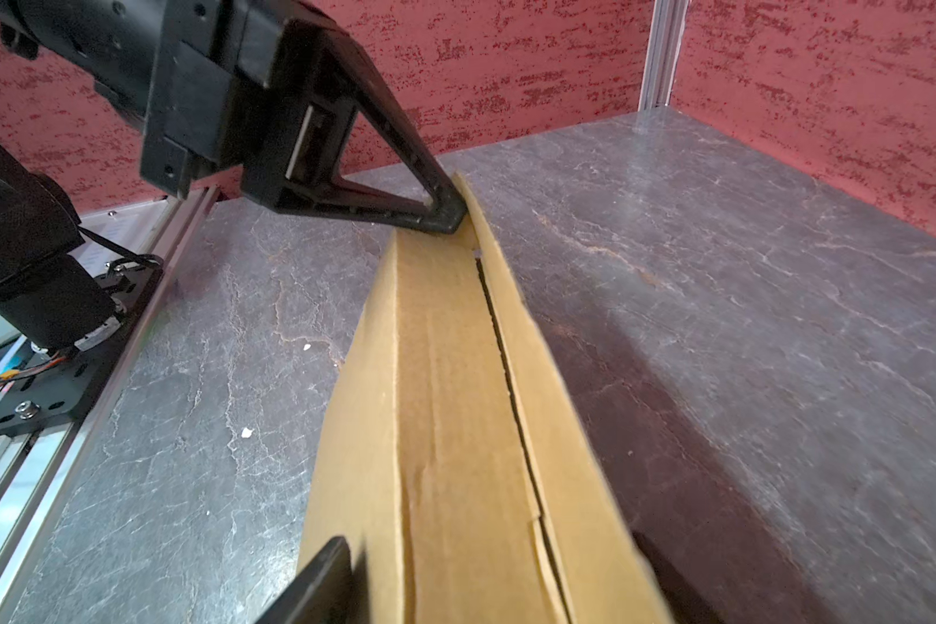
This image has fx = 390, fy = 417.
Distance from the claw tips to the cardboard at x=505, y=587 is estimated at 2.6 cm.
